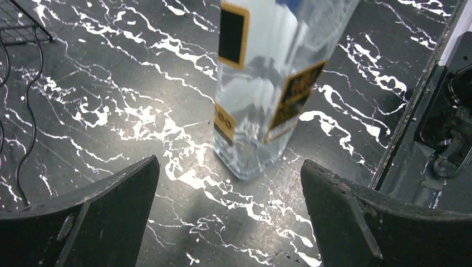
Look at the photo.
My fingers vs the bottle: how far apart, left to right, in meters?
Right by 0.029 metres.
